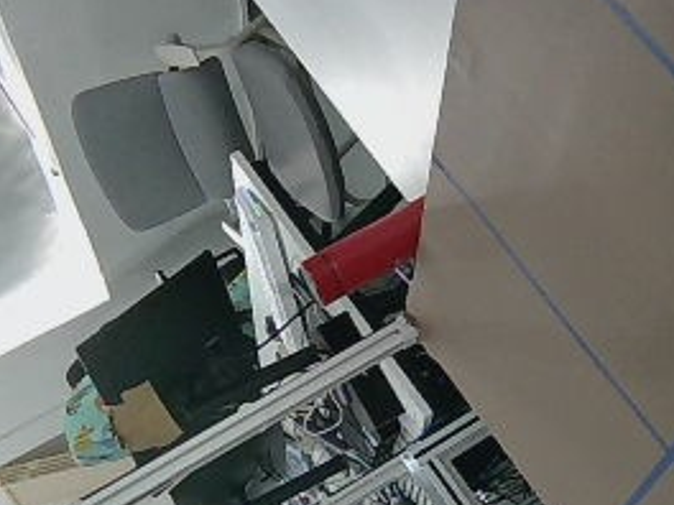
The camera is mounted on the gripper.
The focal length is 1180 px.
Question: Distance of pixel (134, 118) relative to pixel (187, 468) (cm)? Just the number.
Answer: 189.8

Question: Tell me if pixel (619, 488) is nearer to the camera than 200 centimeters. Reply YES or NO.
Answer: YES

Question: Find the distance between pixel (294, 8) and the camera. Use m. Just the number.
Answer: 1.691

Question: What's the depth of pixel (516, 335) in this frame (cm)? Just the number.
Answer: 128.7

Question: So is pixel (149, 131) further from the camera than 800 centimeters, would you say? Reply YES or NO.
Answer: NO

